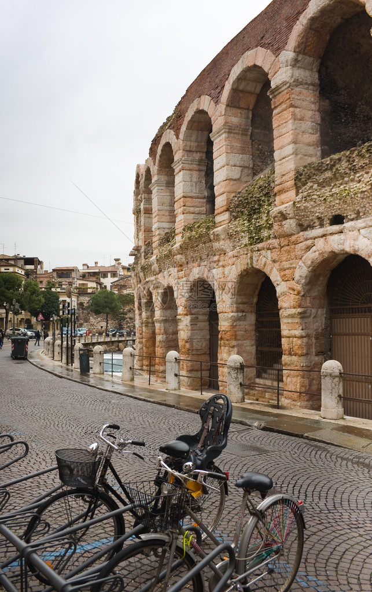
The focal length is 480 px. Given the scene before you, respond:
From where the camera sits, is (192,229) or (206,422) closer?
(206,422)

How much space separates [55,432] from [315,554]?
5554 mm

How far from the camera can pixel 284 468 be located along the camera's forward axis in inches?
245

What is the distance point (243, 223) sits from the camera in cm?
1389

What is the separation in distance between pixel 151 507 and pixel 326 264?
951cm

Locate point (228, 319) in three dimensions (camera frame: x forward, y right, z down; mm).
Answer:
(14695, 1304, 732)

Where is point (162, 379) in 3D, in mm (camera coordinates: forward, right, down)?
(19578, -976, 3450)

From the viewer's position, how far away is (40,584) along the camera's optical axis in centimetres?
337

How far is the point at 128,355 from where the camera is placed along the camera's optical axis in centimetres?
1747

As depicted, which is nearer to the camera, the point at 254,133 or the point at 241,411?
the point at 241,411

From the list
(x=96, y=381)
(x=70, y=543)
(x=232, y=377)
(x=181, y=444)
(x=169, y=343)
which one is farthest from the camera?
(x=169, y=343)

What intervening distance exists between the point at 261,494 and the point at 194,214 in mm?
15071

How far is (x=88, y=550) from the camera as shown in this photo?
3.38 m

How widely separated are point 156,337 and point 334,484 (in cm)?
1554

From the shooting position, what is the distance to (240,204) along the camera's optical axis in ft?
46.3

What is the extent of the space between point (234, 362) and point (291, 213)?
12.9 ft

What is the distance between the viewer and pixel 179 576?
9.45 feet

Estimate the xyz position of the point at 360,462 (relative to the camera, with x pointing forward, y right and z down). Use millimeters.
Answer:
(6586, 2417, 2297)

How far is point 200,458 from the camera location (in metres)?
4.20

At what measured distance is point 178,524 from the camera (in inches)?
104

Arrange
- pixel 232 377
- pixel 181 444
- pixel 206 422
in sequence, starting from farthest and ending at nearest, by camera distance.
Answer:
pixel 232 377 → pixel 206 422 → pixel 181 444

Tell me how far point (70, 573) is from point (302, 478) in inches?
158

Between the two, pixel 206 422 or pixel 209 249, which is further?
pixel 209 249
